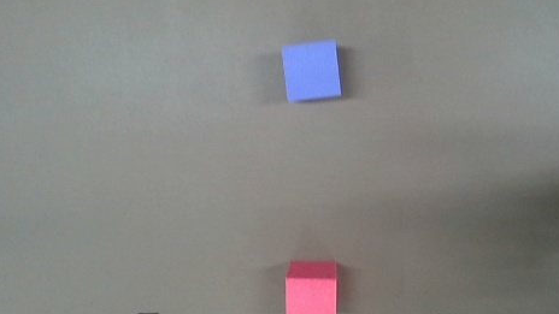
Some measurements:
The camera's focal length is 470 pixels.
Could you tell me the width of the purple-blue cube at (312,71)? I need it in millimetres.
around 60 mm

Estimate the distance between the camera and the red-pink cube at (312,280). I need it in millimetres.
around 554 mm

